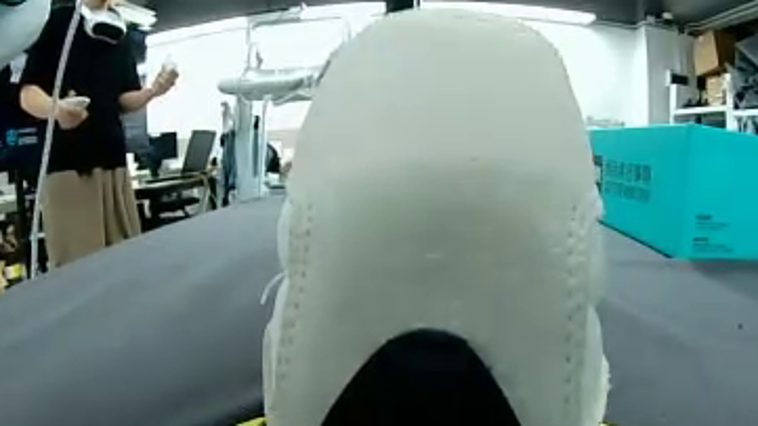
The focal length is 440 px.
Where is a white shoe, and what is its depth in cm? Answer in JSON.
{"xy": [441, 200], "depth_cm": 7.7}
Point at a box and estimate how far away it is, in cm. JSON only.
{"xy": [712, 49], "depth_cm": 364.0}
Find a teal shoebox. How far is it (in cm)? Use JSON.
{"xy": [702, 192], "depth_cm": 37.1}
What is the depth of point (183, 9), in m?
4.282
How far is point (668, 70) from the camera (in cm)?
436.3
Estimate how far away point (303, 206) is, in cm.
8.3
